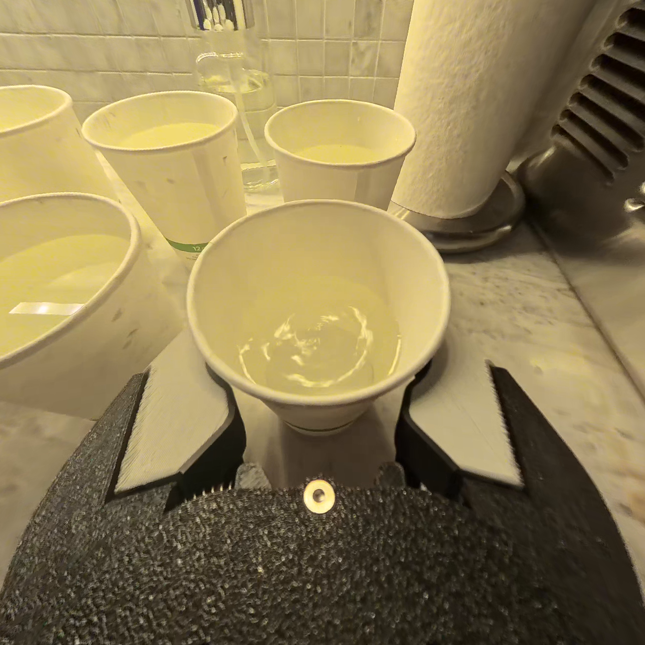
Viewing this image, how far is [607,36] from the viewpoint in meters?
0.20

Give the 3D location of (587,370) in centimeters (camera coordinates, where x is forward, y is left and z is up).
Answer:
(19.2, -18.8, -3.4)

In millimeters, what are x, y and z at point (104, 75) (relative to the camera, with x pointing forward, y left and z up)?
(303, 244, 276)

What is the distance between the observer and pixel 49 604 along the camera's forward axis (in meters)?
0.04

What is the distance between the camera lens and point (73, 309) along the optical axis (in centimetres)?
13.3

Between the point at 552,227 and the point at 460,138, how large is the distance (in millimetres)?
130

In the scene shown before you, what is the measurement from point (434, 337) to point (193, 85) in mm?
399

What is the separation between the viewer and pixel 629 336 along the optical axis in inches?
7.30

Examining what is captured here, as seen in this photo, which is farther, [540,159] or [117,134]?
[540,159]

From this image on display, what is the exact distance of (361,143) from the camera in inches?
7.53

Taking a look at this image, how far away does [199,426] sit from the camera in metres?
0.07

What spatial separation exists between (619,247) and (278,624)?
11.18 inches

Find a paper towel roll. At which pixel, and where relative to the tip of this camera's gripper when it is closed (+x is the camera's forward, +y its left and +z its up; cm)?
[471,104], offset (3.7, -10.4, 13.8)

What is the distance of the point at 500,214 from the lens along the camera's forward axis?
257 millimetres

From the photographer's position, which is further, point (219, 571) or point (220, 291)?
point (220, 291)

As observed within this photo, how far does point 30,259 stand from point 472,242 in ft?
0.99

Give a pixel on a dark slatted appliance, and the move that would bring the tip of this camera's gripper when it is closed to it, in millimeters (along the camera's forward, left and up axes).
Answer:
(600, 104), offset (51, -210, 150)

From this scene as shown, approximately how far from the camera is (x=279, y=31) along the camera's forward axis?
270 mm

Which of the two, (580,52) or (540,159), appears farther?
(540,159)

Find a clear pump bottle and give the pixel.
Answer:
(237, 87)
